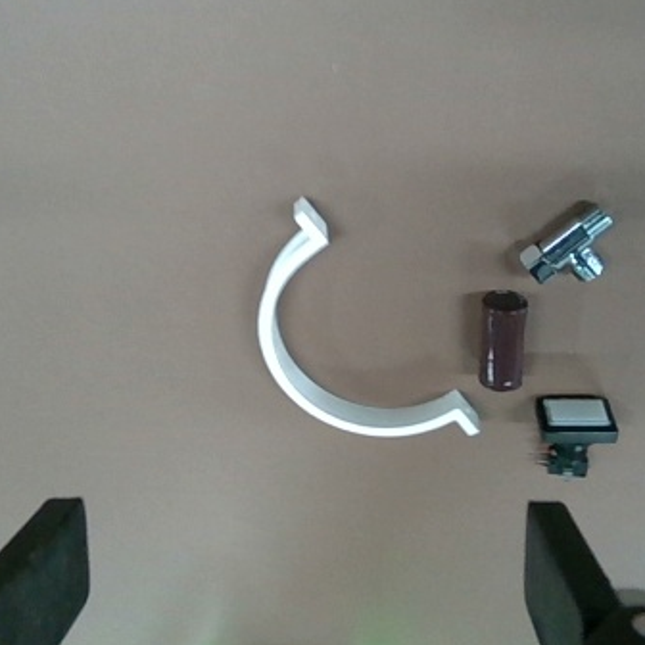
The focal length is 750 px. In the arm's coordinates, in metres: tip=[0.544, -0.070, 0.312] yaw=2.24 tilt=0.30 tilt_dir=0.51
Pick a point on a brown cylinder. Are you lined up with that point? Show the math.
Brown cylinder: at (503, 325)
Going straight down, the gripper lands at: (360, 168)
Error right in the image ≈ 0.091 m
Error up in the image ≈ -0.096 m
Image right, in the arm's axes = (cos(yaw), sin(yaw)) = (cos(2.24), sin(2.24)) = (-0.620, 0.784)
Image up, in the arm's axes = (-sin(yaw), cos(yaw)) = (-0.784, -0.620)
Move = error right × image right + error up × image up = 0.091 × (-0.620, 0.784) + (-0.096) × (-0.784, -0.620) = (0.019, 0.131) m
Goal = tip + move = (0.544, -0.070) + (0.019, 0.131) = (0.563, 0.061) m
Length of the move = √(0.019² + 0.131²) = 0.132 m
Lined up (within 0.02 m)? 0.132 ≥ 0.02, so no
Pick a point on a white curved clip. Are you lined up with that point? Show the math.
White curved clip: at (371, 421)
Going straight down, the gripper lands at: (360, 168)
Error right in the image ≈ 0.006 m
Error up in the image ≈ -0.177 m
Image right, in the arm's axes = (cos(yaw), sin(yaw)) = (cos(2.24), sin(2.24)) = (-0.620, 0.784)
Image up, in the arm's axes = (-sin(yaw), cos(yaw)) = (-0.784, -0.620)
Move = error right × image right + error up × image up = 0.006 × (-0.620, 0.784) + (-0.177) × (-0.784, -0.620) = (0.135, 0.114) m
Goal = tip + move = (0.544, -0.070) + (0.135, 0.114) = (0.679, 0.044) m
Length of the move = √(0.135² + 0.114²) = 0.177 m
Lined up (within 0.02 m)? 0.177 ≥ 0.02, so no
